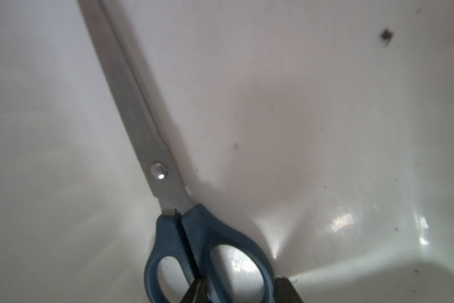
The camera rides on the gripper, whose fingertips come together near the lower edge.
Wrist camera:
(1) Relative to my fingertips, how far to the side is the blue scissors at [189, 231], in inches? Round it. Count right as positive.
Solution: -1
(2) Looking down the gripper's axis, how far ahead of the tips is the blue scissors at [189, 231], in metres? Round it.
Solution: 0.01
